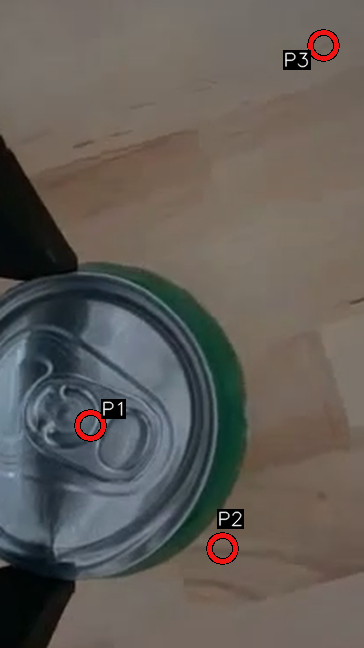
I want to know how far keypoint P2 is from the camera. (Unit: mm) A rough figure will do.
~208 mm
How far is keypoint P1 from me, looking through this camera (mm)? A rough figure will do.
~97 mm
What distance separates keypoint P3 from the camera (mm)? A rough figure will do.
~234 mm
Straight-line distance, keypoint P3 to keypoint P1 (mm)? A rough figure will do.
~200 mm
